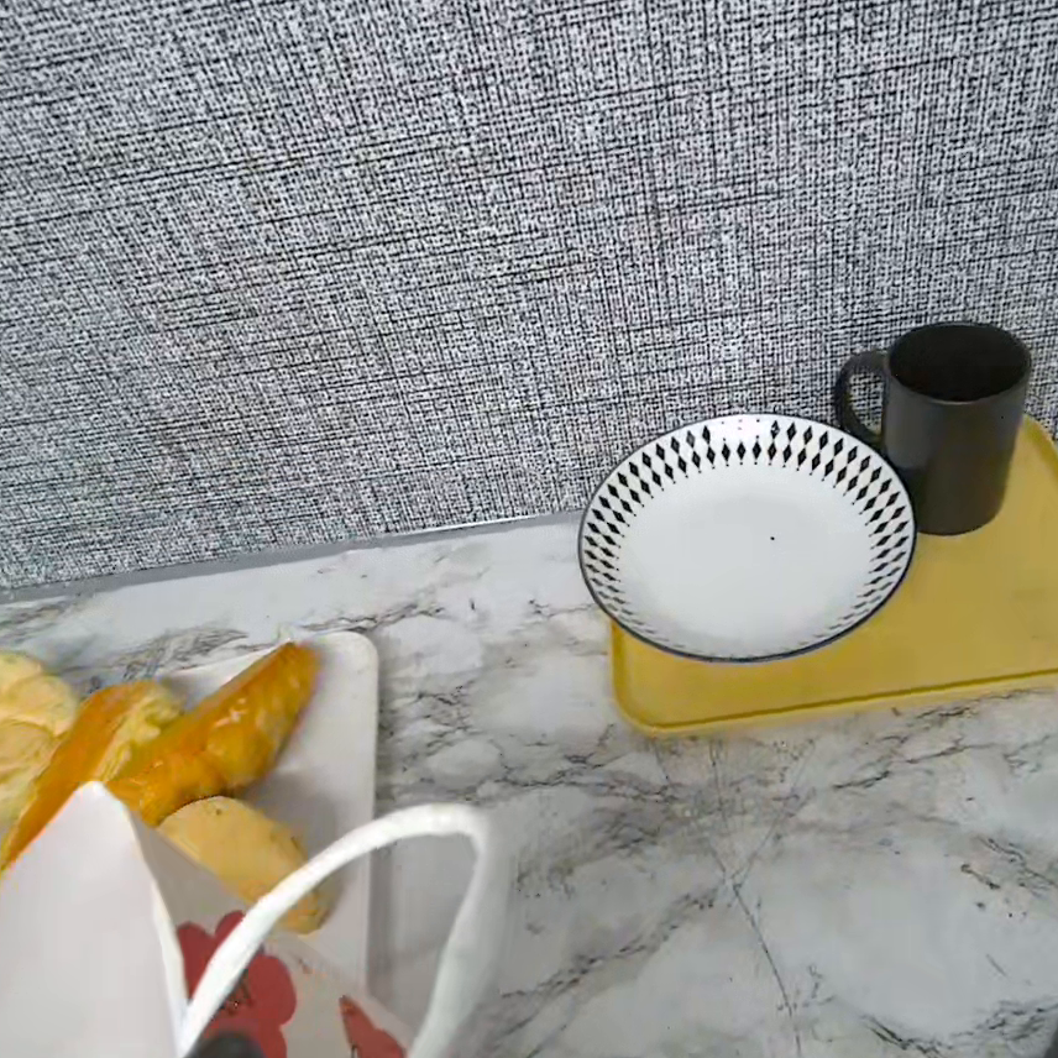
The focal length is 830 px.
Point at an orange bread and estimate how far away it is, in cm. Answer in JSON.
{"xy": [224, 743], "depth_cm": 46.5}
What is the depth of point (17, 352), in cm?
53.6
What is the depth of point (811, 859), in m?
0.423
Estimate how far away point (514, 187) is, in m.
0.480
